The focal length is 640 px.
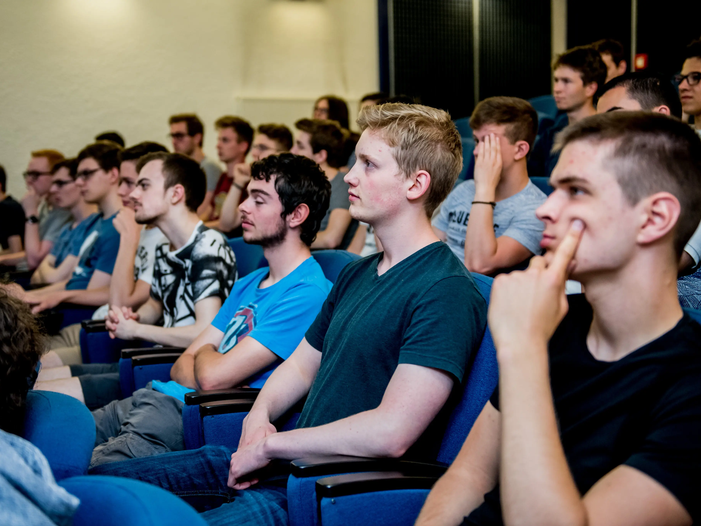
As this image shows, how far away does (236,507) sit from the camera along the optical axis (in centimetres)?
135

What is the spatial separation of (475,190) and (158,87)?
4.46 m

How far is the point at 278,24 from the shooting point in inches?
255

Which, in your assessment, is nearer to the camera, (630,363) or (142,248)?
(630,363)

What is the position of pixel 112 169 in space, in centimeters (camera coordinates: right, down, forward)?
(-133, -52, 358)

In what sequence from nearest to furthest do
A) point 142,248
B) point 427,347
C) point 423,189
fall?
point 427,347 < point 423,189 < point 142,248

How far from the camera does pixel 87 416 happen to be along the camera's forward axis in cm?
118

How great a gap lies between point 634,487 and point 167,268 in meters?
2.10

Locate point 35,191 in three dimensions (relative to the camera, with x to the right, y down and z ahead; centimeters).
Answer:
(-255, -58, 519)

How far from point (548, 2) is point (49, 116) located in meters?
5.28

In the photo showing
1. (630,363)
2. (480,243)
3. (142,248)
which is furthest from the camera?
(142,248)

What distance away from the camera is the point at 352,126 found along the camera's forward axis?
687 cm

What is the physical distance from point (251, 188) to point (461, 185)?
41.9 inches

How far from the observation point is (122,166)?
331 centimetres

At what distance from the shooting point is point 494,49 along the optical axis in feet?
22.8

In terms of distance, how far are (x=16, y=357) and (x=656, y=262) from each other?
1053 mm

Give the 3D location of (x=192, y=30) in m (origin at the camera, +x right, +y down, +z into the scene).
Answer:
(-1.53, -2.25, 6.21)

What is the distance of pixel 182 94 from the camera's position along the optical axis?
6.27 meters

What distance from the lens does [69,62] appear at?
5877 mm

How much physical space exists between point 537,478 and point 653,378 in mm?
225

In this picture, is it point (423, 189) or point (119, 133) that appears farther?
point (119, 133)

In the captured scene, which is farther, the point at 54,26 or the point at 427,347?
the point at 54,26

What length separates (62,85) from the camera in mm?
5888
